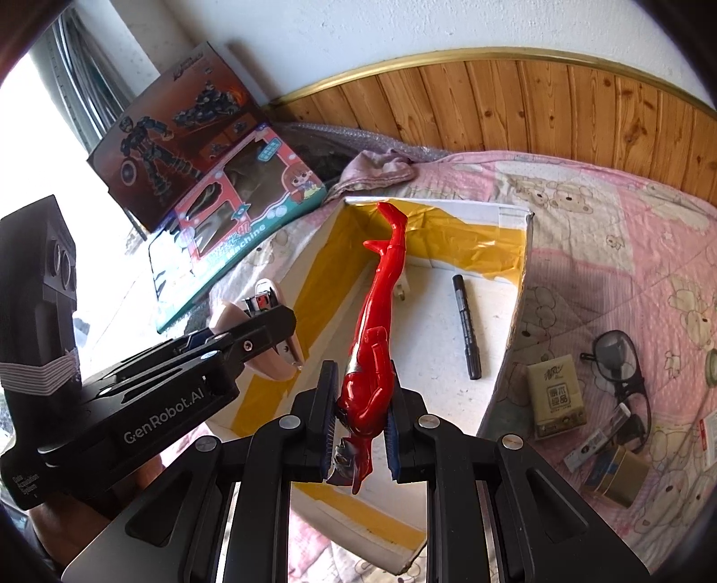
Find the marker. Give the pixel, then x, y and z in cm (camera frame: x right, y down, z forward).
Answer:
[466,328], at (12.5, 3.4, 28.9)

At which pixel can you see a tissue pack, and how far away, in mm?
(556, 395), 197 mm

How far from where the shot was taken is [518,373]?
0.248 meters

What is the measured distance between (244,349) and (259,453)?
7.0 cm

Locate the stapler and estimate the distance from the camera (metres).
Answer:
[229,316], 0.139 metres

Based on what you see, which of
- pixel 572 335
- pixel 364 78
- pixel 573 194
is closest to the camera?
pixel 572 335

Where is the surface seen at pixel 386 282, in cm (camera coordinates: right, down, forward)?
(1.5, -0.7, 13.3)

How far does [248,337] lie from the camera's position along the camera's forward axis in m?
0.127

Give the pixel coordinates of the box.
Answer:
(516, 287)

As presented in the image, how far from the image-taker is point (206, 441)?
6.2 cm

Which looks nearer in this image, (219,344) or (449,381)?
(219,344)

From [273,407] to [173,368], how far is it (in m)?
0.249

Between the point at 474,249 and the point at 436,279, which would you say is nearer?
the point at 474,249

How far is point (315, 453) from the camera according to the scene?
0.220 ft

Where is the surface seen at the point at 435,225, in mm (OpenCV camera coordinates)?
(92, -81, 298)

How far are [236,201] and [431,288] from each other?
457 mm

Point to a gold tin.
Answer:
[623, 476]

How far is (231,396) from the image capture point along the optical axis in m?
0.091

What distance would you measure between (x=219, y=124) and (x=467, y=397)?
76.0cm

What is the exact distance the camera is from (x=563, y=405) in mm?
188

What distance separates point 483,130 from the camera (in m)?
0.422

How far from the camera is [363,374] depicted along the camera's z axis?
98mm
